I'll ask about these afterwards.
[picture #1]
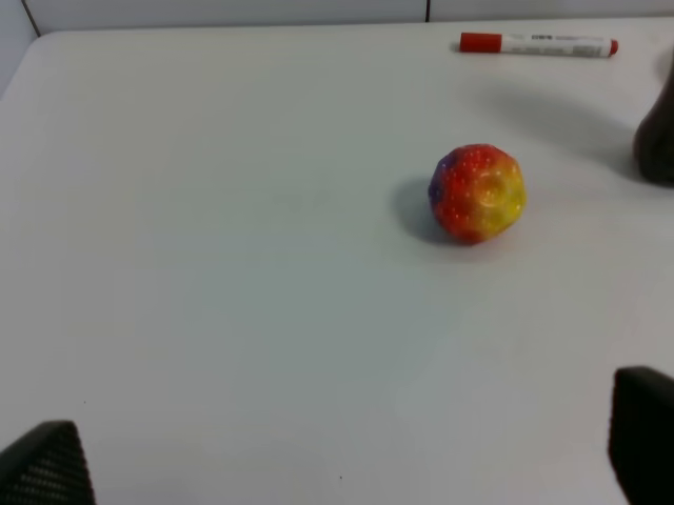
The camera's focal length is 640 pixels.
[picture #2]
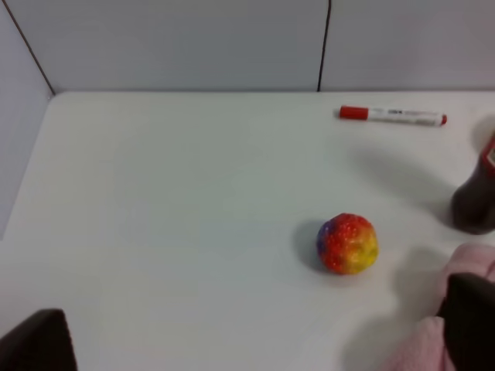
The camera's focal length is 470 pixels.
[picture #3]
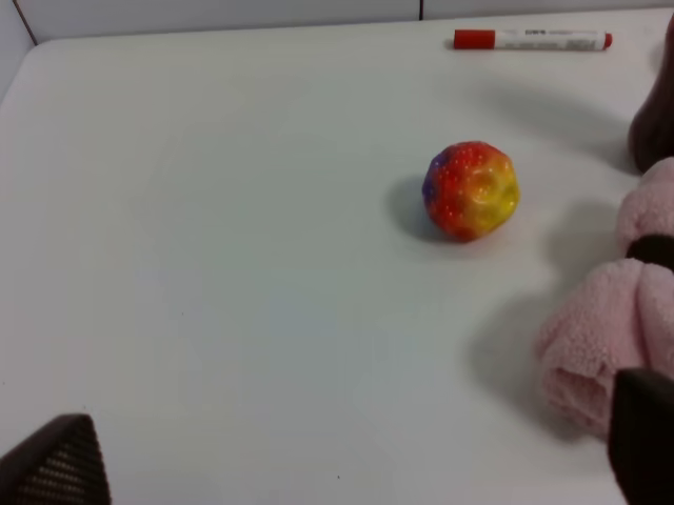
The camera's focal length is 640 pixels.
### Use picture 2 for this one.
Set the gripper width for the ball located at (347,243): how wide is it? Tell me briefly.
For the ball located at (347,243), the width is 6.3 centimetres.

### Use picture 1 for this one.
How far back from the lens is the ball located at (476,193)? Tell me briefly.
The camera is separated from the ball located at (476,193) by 42.7 centimetres.

